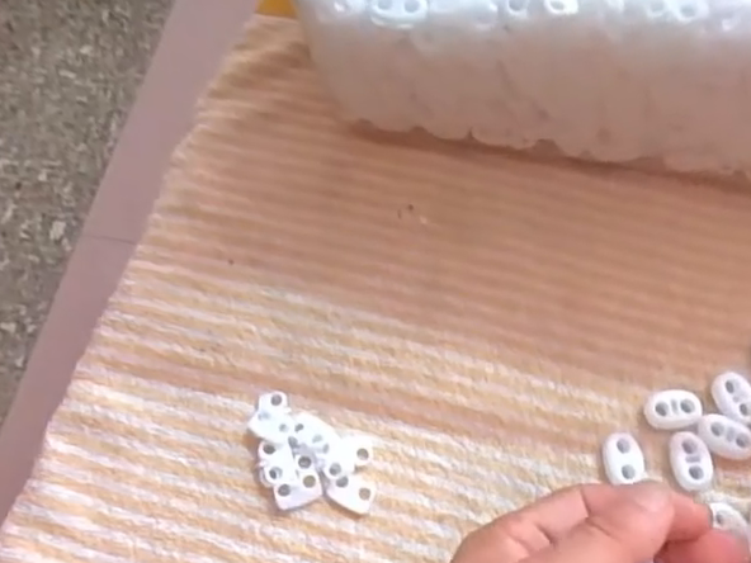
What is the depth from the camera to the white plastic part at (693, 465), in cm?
30.5
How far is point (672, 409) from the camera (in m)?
0.31
